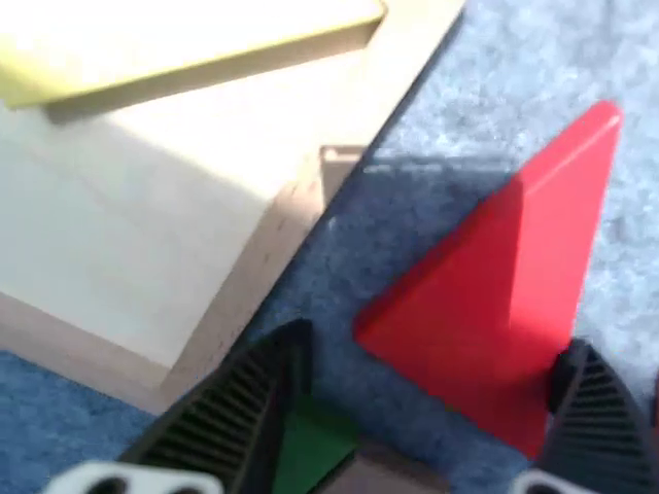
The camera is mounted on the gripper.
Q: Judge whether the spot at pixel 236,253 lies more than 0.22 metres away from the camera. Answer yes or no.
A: No.
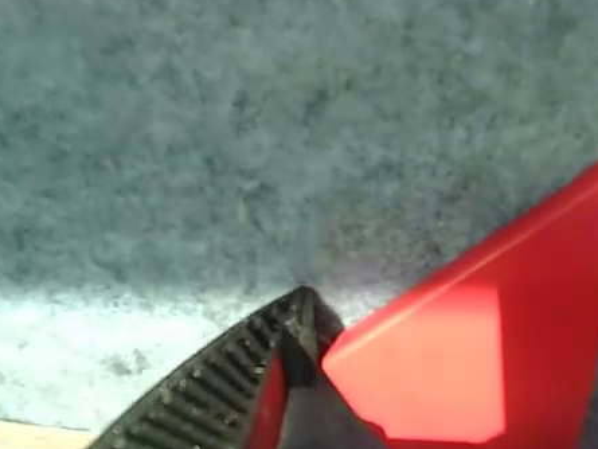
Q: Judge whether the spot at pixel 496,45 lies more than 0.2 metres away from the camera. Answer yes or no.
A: No.
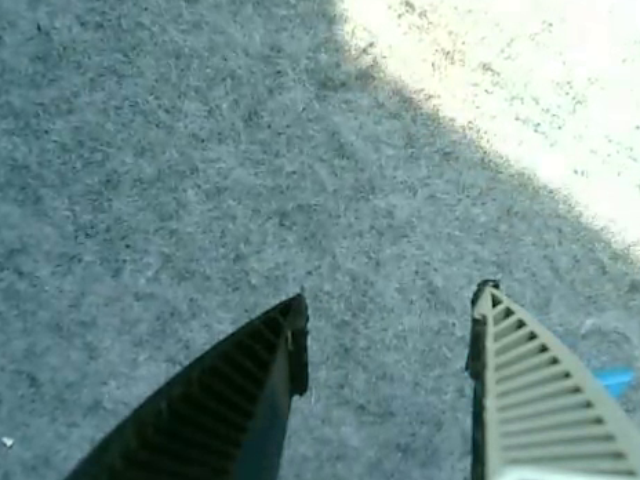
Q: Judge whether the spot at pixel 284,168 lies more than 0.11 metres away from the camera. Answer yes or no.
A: Yes.
